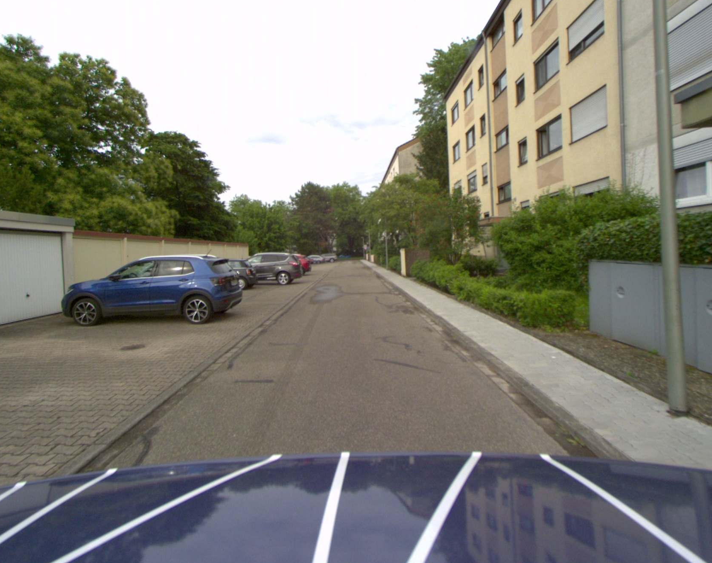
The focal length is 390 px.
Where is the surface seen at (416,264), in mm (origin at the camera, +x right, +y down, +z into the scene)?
(2769, -820, 17794)

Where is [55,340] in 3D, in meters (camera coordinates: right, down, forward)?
(-6.28, 1.21, 8.06)

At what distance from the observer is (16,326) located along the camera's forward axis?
30.4ft

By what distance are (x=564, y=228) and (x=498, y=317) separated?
9.72ft

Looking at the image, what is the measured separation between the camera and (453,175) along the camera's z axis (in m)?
28.2

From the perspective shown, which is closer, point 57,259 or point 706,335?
point 706,335

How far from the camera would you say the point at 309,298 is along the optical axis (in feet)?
47.3

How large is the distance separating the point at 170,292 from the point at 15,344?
2994 mm

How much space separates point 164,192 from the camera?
28309mm

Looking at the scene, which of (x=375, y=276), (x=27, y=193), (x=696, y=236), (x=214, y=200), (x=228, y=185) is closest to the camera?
(x=696, y=236)

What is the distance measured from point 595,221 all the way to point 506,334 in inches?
142

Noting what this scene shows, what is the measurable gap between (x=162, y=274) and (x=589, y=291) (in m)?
8.50

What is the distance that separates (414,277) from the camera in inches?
681

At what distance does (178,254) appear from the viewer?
18.3m

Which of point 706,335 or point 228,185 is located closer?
point 706,335

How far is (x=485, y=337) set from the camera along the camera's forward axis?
7107 millimetres

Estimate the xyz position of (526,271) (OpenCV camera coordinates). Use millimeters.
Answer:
(4056, -252, 9377)

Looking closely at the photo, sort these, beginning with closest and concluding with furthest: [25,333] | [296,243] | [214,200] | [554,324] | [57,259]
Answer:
1. [554,324]
2. [25,333]
3. [57,259]
4. [214,200]
5. [296,243]

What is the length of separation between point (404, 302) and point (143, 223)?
1391 centimetres

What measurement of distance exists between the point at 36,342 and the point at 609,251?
10.4 m

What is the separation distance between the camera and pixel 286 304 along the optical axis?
13.1 m

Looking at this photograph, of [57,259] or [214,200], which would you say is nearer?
[57,259]

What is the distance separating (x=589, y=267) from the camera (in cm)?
580
